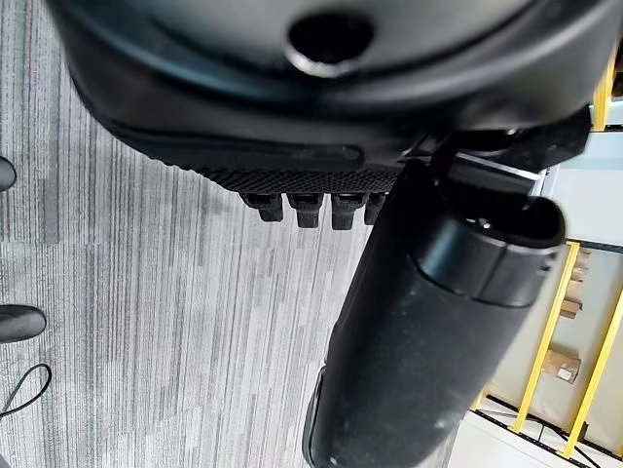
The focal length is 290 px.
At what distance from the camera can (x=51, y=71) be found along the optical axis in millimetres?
481

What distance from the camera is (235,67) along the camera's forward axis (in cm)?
5.1

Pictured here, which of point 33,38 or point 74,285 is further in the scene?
point 74,285

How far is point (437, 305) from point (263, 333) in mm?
946

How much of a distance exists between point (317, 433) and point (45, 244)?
671 mm

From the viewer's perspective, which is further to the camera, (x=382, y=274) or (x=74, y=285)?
(x=74, y=285)

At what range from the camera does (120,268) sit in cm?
61.2

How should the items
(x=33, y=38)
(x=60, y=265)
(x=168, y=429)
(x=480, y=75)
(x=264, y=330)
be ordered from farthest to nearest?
1. (x=264, y=330)
2. (x=168, y=429)
3. (x=60, y=265)
4. (x=33, y=38)
5. (x=480, y=75)

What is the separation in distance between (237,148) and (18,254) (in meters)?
0.685

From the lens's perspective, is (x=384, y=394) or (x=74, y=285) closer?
(x=384, y=394)

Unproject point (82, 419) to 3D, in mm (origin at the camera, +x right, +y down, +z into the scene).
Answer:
(-526, 372, 635)

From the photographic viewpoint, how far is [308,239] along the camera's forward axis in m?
1.000

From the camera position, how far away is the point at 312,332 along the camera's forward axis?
1.132 meters

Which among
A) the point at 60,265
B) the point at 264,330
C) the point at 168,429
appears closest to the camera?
the point at 60,265

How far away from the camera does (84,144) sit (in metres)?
0.529

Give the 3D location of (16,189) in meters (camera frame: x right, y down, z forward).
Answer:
(-0.518, -0.096, 0.488)

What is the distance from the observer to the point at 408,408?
67mm

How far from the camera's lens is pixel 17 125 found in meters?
0.470

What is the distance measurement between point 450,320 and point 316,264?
1.006 meters

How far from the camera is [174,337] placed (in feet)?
2.392

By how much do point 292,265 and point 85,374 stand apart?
566 millimetres

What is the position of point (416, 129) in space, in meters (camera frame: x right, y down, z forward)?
(0.017, -0.022, 0.055)

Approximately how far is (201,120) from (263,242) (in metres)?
0.821
